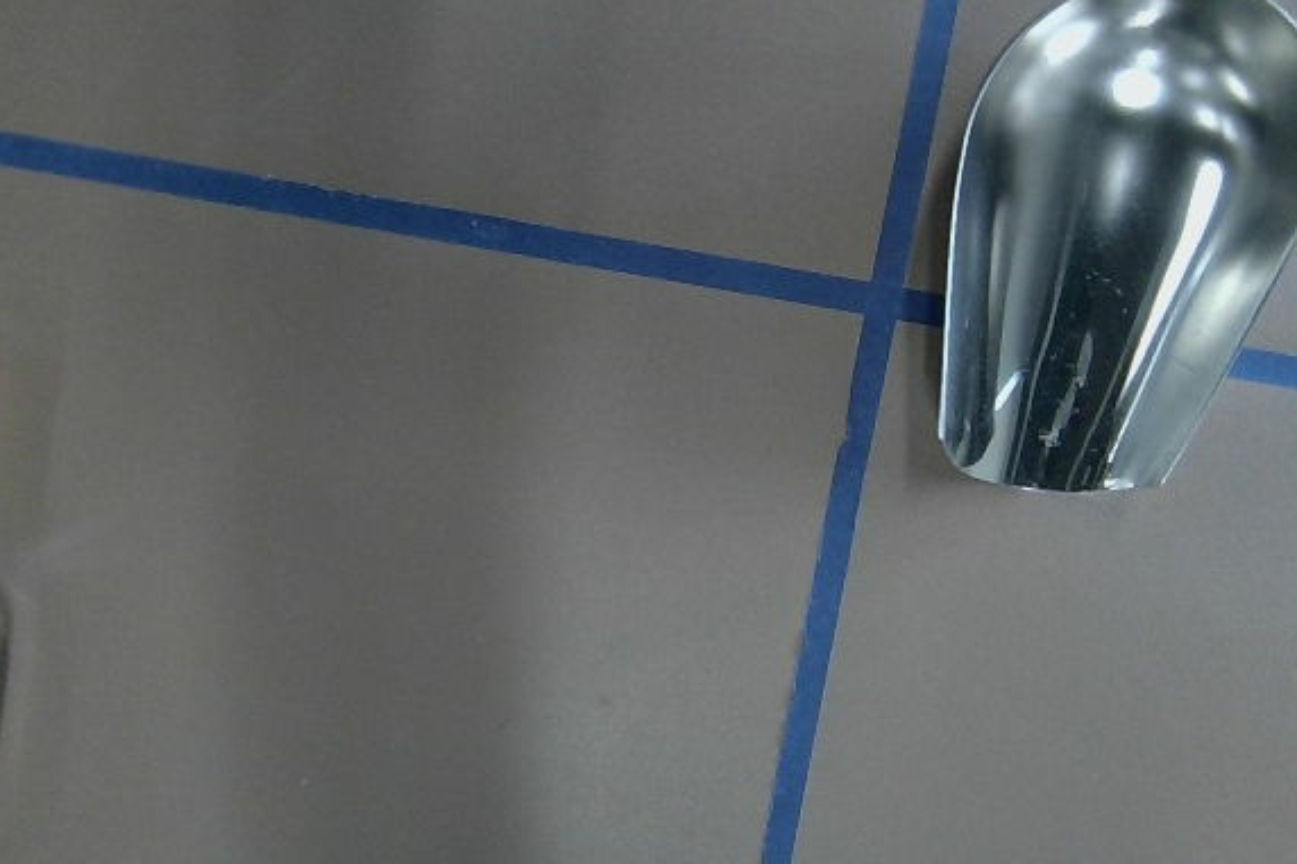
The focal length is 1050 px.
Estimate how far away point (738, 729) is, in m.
0.33
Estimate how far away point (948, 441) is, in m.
0.31
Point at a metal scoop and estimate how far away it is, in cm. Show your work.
Location: (1132, 230)
Edges: (974, 109), (1289, 255)
Span in the image = sqrt((1289 - 974)^2 + (255 - 109)^2) = 347 px
Real span: about 9.5 cm
Depth = focal length * real span / span in the image = 1050 * 9.5 / 347 = 28.7 cm
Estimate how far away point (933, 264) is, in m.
0.32
